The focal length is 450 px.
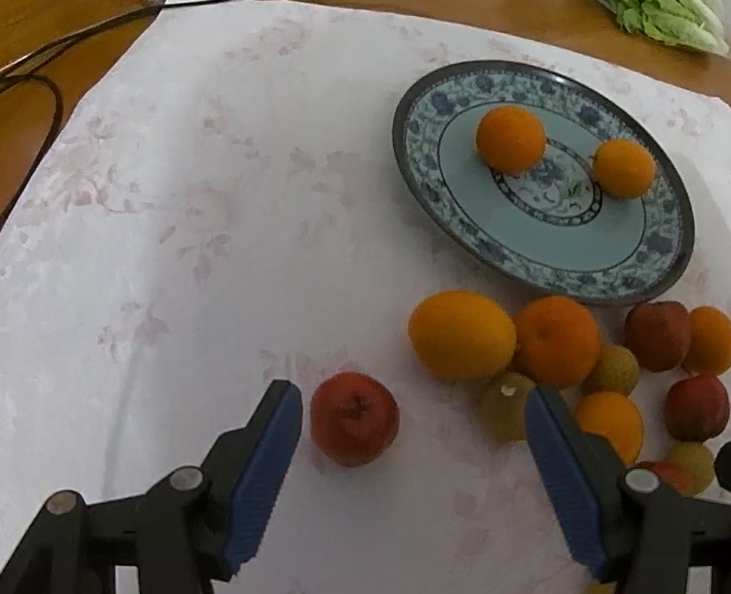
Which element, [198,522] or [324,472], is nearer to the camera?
[198,522]

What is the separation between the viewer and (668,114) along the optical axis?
283 mm

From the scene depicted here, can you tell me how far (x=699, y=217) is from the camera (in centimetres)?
22.9

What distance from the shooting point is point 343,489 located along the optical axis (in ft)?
0.487

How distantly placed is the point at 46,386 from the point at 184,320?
0.070 meters

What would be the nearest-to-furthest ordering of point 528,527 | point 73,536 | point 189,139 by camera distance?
point 73,536, point 528,527, point 189,139

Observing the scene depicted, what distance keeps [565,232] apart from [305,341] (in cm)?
13.5

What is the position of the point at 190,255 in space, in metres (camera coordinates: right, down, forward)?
(-0.077, -0.017, 0.187)

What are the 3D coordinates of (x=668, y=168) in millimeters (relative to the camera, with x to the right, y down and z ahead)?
(183, -77, 221)

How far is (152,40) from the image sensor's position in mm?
272

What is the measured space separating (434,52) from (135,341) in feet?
0.877

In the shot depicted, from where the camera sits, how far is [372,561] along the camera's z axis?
137 millimetres

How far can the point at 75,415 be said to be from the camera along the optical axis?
149mm

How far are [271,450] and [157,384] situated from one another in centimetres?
8.8

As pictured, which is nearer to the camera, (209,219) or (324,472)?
(324,472)

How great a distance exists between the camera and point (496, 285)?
19.3 cm

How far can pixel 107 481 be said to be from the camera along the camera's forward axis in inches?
5.47

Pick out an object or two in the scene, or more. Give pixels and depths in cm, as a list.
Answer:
- blue patterned plate (665,243): 20.1 cm
- white flowered cloth (172,228): 19.3 cm
- lone red apple (354,417): 13.4 cm
